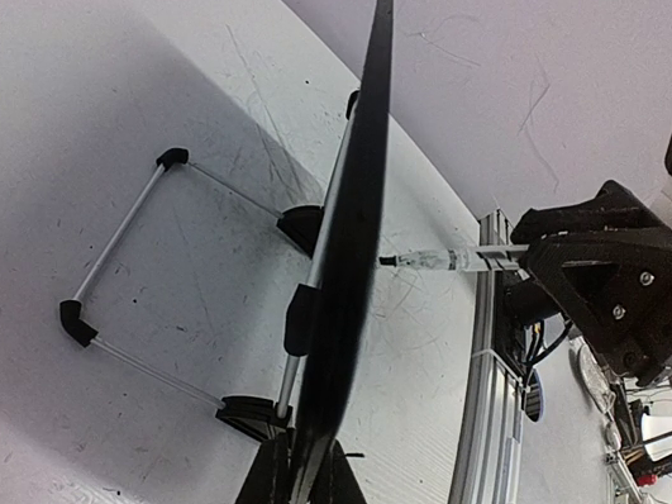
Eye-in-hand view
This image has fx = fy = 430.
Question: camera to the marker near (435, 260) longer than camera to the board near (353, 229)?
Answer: yes

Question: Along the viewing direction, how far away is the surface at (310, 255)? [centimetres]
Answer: about 34.3 cm

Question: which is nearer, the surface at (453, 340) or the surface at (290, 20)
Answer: the surface at (453, 340)

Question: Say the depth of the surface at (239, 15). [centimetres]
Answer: about 44.7 cm

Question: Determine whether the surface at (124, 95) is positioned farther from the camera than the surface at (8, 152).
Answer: yes

